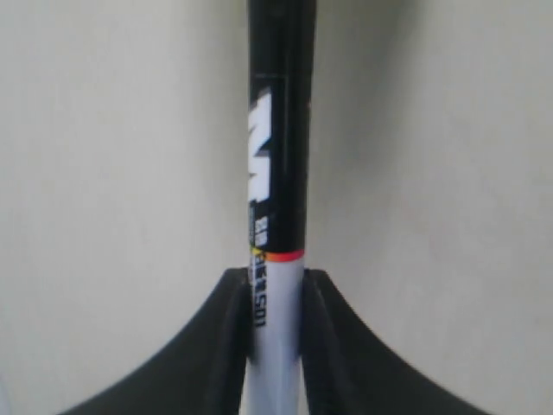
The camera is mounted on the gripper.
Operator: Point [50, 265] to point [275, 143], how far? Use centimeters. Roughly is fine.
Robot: Approx. 24 cm
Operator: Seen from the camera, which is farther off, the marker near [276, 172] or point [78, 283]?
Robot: Point [78, 283]
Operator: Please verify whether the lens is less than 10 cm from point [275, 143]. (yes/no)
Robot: Yes
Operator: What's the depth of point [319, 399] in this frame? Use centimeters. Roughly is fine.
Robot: Approx. 9 cm
